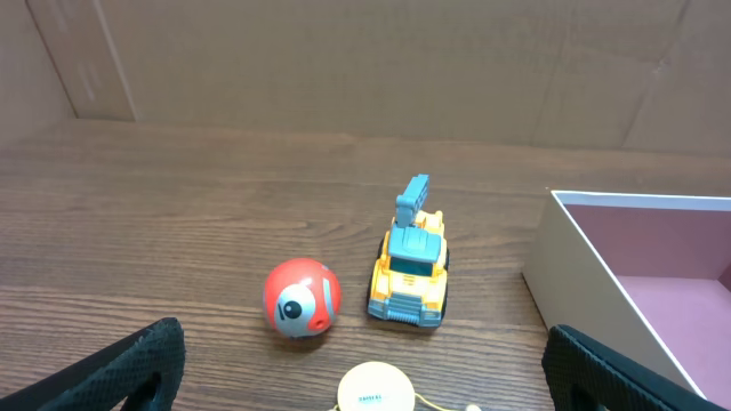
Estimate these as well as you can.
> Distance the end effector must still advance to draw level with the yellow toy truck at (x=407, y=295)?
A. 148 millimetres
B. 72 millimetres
A. 148 millimetres
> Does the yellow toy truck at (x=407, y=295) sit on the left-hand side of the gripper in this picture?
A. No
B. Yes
A. No
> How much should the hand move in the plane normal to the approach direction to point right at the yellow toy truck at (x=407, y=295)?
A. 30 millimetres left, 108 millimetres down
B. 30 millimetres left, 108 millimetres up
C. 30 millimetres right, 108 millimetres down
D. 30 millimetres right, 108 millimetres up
C. 30 millimetres right, 108 millimetres down
